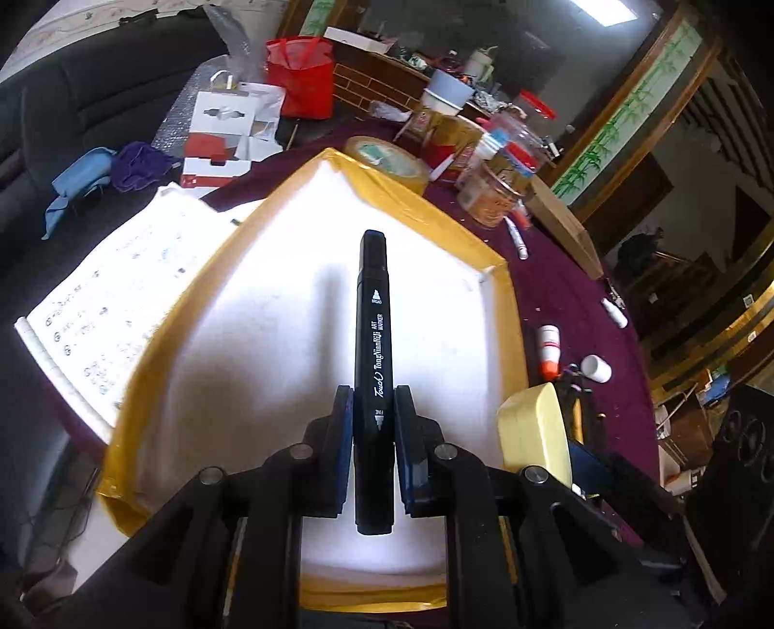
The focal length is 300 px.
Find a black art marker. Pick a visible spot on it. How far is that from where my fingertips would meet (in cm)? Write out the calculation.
Where the fingertips would meet: at (372, 395), depth ≈ 13.1 cm
Black art marker: at (372, 358), depth ≈ 12.0 cm
Forward = object depth − fingertip depth = 12.0 − 13.1 = -1.1 cm
Right of the fingertips ≈ 0.0 cm
Down from the fingertips ≈ -1.8 cm
Total distance = √(forward² + right² + down²) = √((-1.1)² + 0.0² + (-1.8)²) = 2.1 cm
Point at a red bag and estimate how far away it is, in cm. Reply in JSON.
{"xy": [299, 78], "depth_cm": 70.9}
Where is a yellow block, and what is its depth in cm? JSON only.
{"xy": [532, 438], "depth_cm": 8.9}
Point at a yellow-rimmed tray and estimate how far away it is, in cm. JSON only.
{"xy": [270, 339], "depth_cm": 17.0}
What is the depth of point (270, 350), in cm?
16.6
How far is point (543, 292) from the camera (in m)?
0.41
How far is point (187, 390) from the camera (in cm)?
12.9
